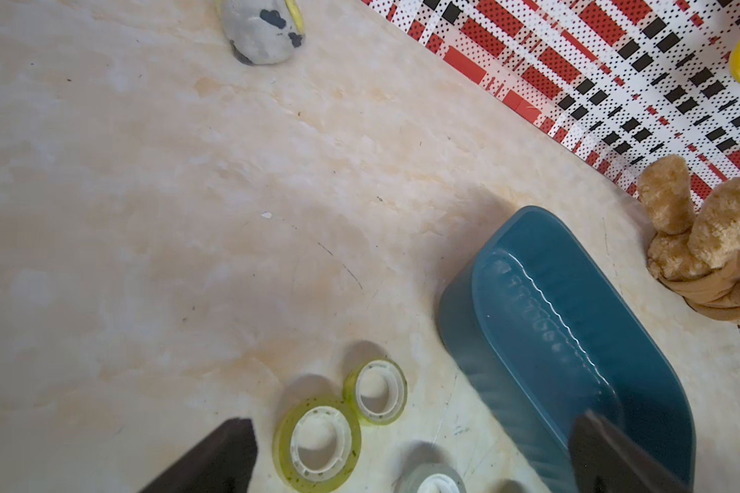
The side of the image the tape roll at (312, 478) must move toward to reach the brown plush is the right.
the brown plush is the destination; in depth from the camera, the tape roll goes farther
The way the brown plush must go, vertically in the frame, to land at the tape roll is down.
